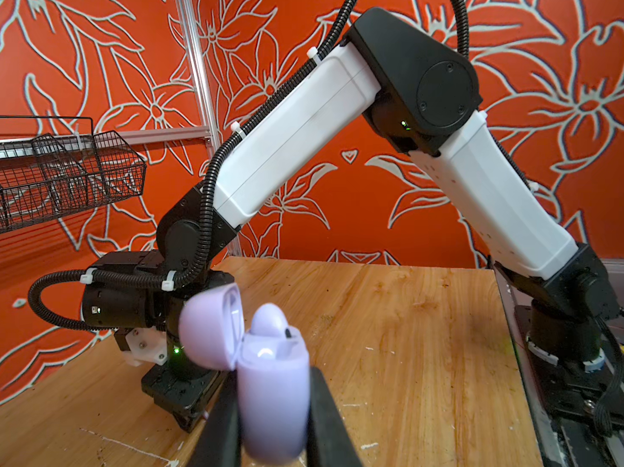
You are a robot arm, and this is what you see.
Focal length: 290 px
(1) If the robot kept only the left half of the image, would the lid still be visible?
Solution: Yes
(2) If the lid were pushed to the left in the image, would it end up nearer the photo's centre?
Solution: No
